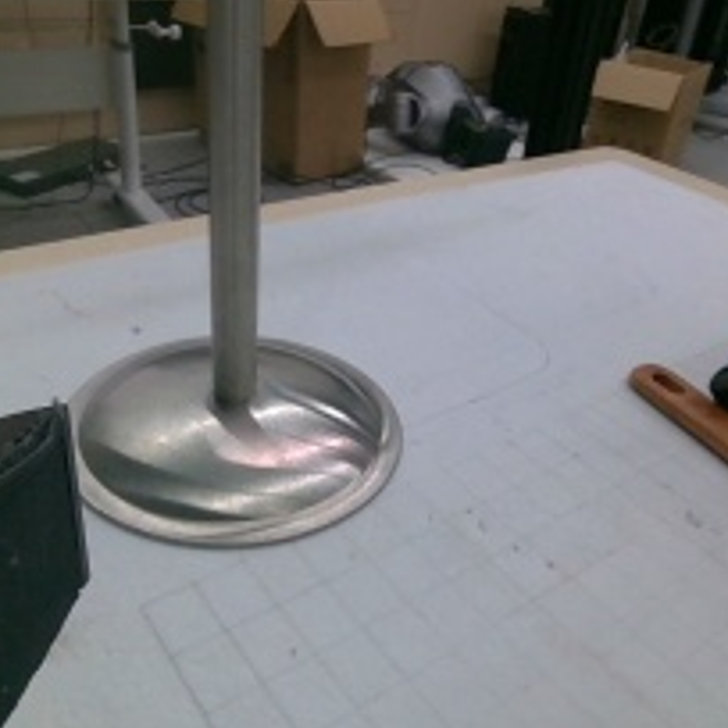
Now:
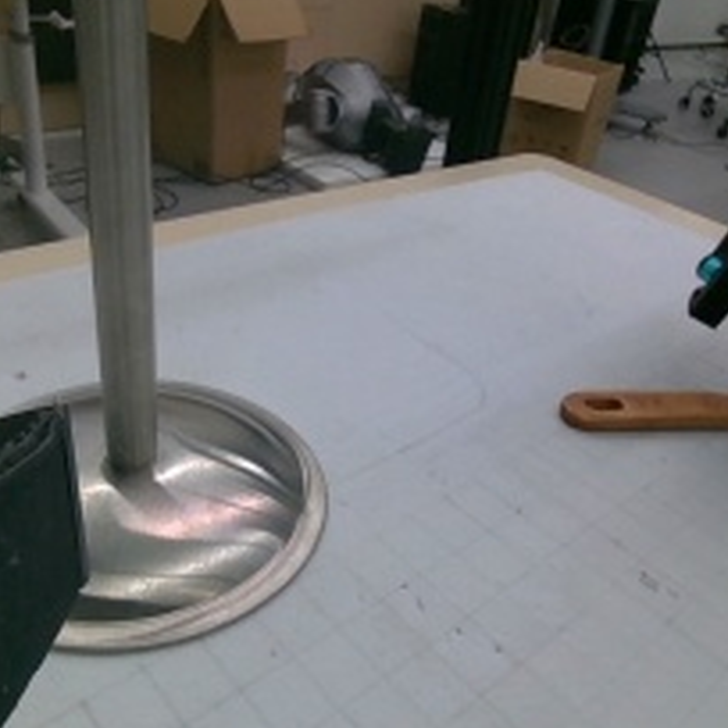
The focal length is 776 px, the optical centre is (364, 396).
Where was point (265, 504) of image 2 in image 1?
[345, 444]
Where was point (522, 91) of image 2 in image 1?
[604, 90]
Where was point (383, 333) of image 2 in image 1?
[456, 304]
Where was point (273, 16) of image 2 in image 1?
[357, 20]
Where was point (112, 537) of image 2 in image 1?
[211, 461]
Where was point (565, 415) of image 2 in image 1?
[622, 378]
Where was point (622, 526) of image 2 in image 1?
[672, 473]
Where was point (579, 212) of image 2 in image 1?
[651, 200]
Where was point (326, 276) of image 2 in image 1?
[405, 254]
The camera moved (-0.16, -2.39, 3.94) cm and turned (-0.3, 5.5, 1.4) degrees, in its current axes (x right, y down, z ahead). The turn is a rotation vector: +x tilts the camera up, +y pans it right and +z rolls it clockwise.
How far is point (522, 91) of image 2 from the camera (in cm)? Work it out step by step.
Match in image 1: (604, 90)
Lens distortion: small
Corrected for the turn = (604, 90) rotated by (0.3, -5.5, -1.4) degrees = (518, 88)
Disparity in x = 518 - 522 = -4 px, too small to triangulate
Depth by eye ~ 261.4 cm
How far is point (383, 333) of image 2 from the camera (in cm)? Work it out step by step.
Match in image 1: (456, 304)
Lens distortion: small
Corrected for the turn = (456, 304) rotated by (0.3, -5.5, -1.4) degrees = (379, 299)
Disparity in y = 299 - 333 = -34 px
Pixels from centre = 299 - 396 = -97 px
Depth = (focal length * move down - pixels from centre * move ahead) / disparity = (776 * (-2.39) - (-97) * 3.94) / (-34) = (-1854.64 - (-382.18)) / (-34) = -1472.46 / (-34) = 43.3 cm
